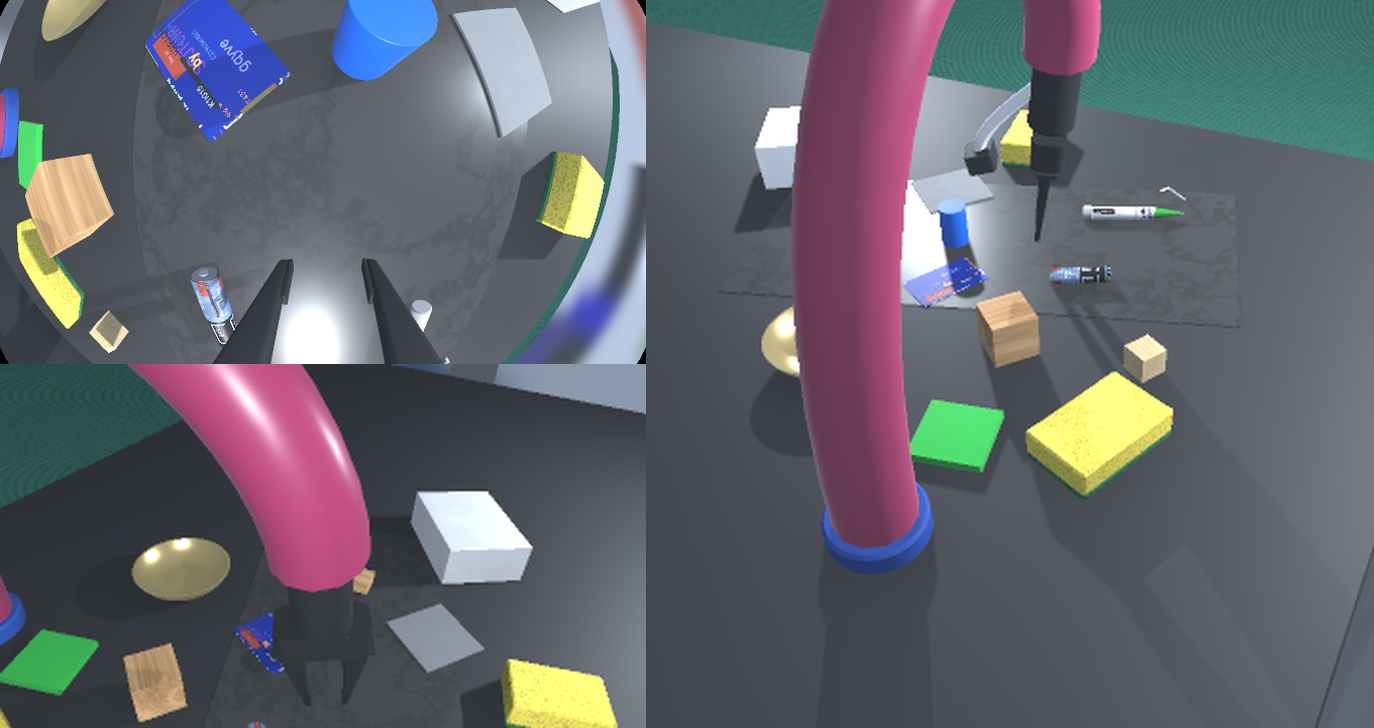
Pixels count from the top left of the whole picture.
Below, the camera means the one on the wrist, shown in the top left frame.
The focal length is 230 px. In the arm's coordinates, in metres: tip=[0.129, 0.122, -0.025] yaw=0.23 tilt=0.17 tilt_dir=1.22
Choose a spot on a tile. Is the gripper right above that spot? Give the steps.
Tile: pixel (506, 65)
Where the gripper would land: (323, 239)
Offset right in the picture ≈ 0.130 m
Offset up in the picture ≈ 0.112 m
Picture right, in the arm's axes = (cos(yaw), sin(yaw)) = (cos(0.23), sin(0.23)) = (0.974, 0.228)
Picture up, in the arm's axes = (-sin(yaw), cos(yaw)) = (-0.228, 0.974)
Move = offset right * picture right + offset up * picture up = 0.130 * (0.974, 0.228) + 0.112 * (-0.228, 0.974) = (0.101, 0.139) m
New position = tip + move = (0.129, 0.122) + (0.101, 0.139) = (0.230, 0.261) m
Length of the move = sqrt(0.101^2 + 0.139^2) = 0.172 m
Lined up (within 0.02 m)? 0.172 >= 0.02, so no
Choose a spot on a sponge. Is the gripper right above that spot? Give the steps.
Sponge: pixel (567, 194)
Where the gripper would land: (323, 239)
Offset right in the picture ≈ 0.198 m
Offset up in the picture ≈ 0.021 m
Picture right, in the arm's axes = (cos(yaw), sin(yaw)) = (cos(0.23), sin(0.23)) = (0.974, 0.228)
Picture up, in the arm's axes = (-sin(yaw), cos(yaw)) = (-0.228, 0.974)
Move = offset right * picture right + offset up * picture up = 0.198 * (0.974, 0.228) + 0.021 * (-0.228, 0.974) = (0.188, 0.066) m
New position = tip + move = (0.129, 0.122) + (0.188, 0.066) = (0.317, 0.188) m
Length of the move = sqrt(0.188^2 + 0.066^2) = 0.199 m
Lined up (within 0.02 m)? 0.199 >= 0.02, so no
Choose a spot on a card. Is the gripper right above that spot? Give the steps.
Card: pixel (215, 63)
Where the gripper would land: (323, 239)
Offset right in the picture ≈ -0.055 m
Offset up in the picture ≈ 0.097 m
Picture right, in the arm's axes = (cos(yaw), sin(yaw)) = (cos(0.23), sin(0.23)) = (0.974, 0.228)
Picture up, in the arm's axes = (-sin(yaw), cos(yaw)) = (-0.228, 0.974)
Move = offset right * picture right + offset up * picture up = -0.055 * (0.974, 0.228) + 0.097 * (-0.228, 0.974) = (-0.076, 0.082) m
New position = tip + move = (0.129, 0.122) + (-0.076, 0.082) = (0.053, 0.204) m
Length of the move = sqrt((-0.076)^2 + 0.082^2) = 0.112 m
Lined up (within 0.02 m)? 0.112 >= 0.02, so no
